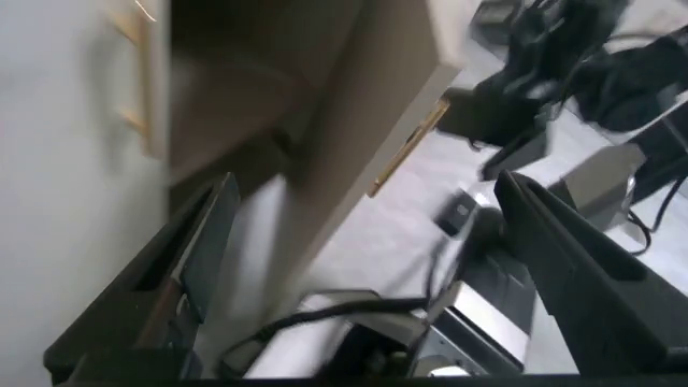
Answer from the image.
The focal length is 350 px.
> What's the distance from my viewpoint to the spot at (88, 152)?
about 0.204 m
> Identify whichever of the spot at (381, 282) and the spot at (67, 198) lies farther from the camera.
the spot at (381, 282)
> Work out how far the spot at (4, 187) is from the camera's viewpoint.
about 0.174 m
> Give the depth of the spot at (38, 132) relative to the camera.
about 0.167 m
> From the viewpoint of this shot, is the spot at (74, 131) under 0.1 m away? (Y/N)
N
